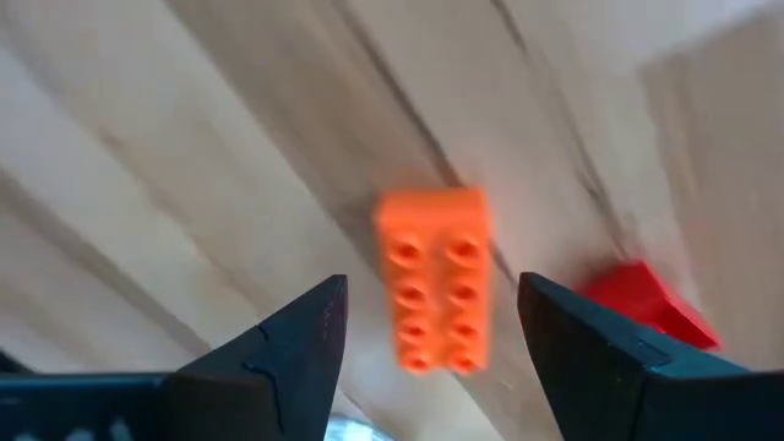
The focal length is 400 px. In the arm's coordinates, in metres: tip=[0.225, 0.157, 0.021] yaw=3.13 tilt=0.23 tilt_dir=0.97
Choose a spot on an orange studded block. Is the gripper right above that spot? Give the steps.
Orange studded block: pixel (431, 222)
Going straight down, the gripper lands at: (438, 276)
Error right in the picture ~ -0.002 m
Error up in the picture ~ 0.017 m
Picture right, in the arm's axes = (cos(yaw), sin(yaw)) = (cos(3.13), sin(3.13)) = (-1.000, 0.012)
Picture up, in the arm's axes = (-sin(yaw), cos(yaw)) = (-0.012, -1.000)
Move = error right * picture right + error up * picture up = -0.002 * (-1.000, 0.012) + 0.017 * (-0.012, -1.000) = (0.002, -0.017) m
Goal = tip + move = (0.225, 0.157) + (0.002, -0.017) = (0.227, 0.140) m
Length of the move = sqrt(0.002**2 + (-0.017)**2) = 0.017 m
Lined up (within 0.02 m)? 0.017 < 0.02, so yes
